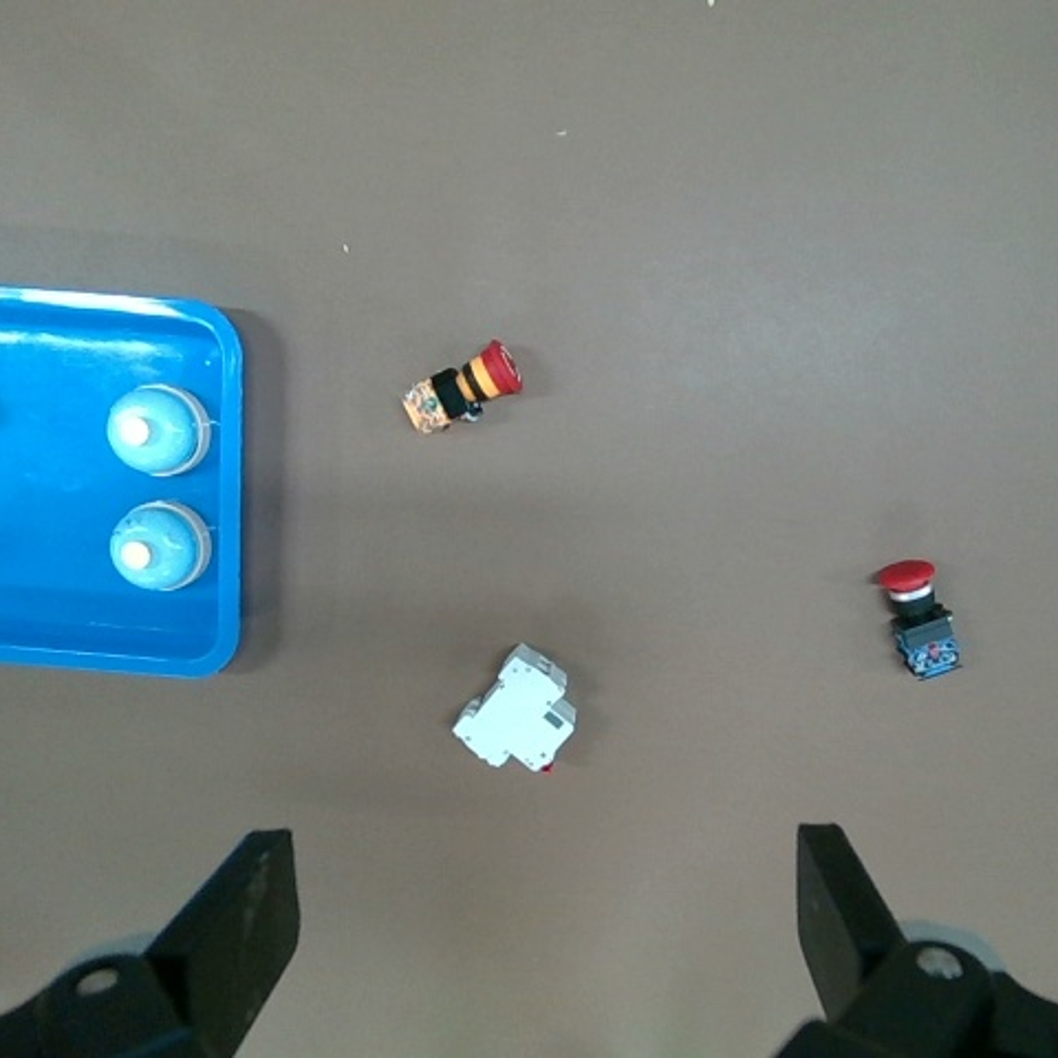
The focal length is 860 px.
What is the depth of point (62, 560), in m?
0.630
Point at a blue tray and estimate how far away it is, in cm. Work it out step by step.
Location: (27, 490)
Opposite edges: (67, 292), (67, 666)
Apparent size = 666 - 292 = 374 px
Actual size ≈ 26.4 cm
Distance = focal length · actual size / apparent size = 860 · 26.4 / 374 = 60.7 cm
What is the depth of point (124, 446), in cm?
57.6
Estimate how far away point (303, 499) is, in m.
0.617
